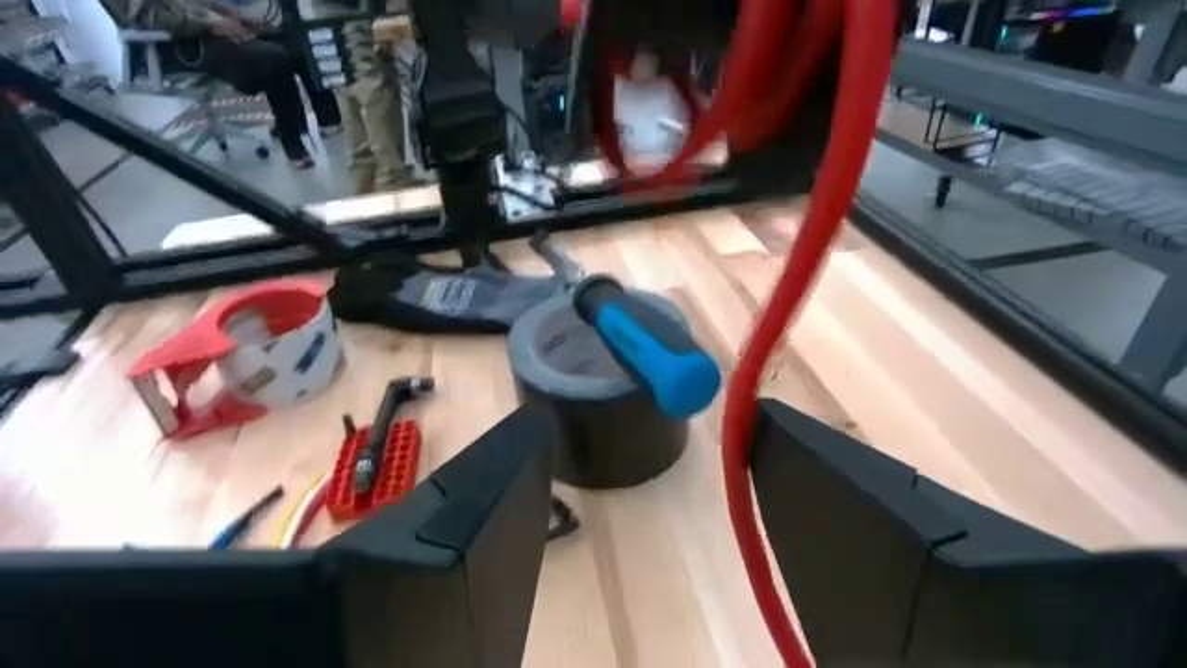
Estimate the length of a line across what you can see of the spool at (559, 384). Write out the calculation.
Actual size ≈ 11.7 cm
Endpoints: (510, 332), (649, 479)
Size in pixels = √((649 - 510)² + (479 - 332)²) = 202 px
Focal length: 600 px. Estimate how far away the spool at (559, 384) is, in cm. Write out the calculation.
Distance = focal length · actual size / size in pixels = 600 · 11.7 / 202 = 34.8 cm
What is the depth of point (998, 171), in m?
1.42
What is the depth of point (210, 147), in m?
3.66
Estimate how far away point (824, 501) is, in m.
0.08
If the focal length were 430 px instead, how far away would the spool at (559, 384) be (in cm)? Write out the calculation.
Distance = focal length · actual size / size in pixels = 430 · 11.7 / 202 = 24.9 cm
